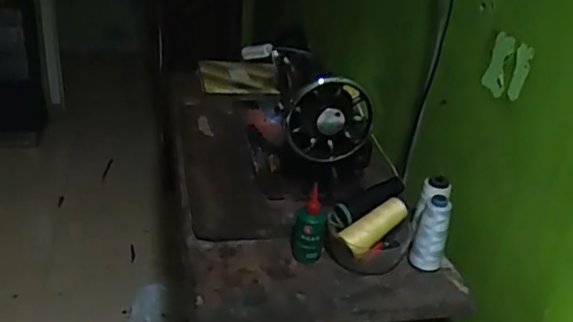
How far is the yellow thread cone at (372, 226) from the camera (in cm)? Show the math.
Endpoints: (347, 245), (406, 206)
Actual span ≈ 10.1 cm
Span in pixels = √((406 - 347)² + (245 - 206)²) = 71 px
Focal length ≈ 590 px
Depth = focal length × actual span / span in pixels = 590 × 10.1 / 71 = 83.9 cm
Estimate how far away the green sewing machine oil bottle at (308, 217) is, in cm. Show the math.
Endpoints: (314, 182), (305, 263)
Actual span ≈ 11.5 cm
Span in pixels = √((314 - 305)² + (263 - 182)²) = 81 px
Depth = focal length × actual span / span in pixels = 590 × 11.5 / 81 = 83.8 cm
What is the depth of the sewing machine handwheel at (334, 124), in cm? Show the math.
Endpoints: (285, 119), (372, 119)
Actual span ≈ 13.1 cm
Span in pixels = 372 - 285 = 87 px
Depth = focal length × actual span / span in pixels = 590 × 13.1 / 87 = 88.8 cm
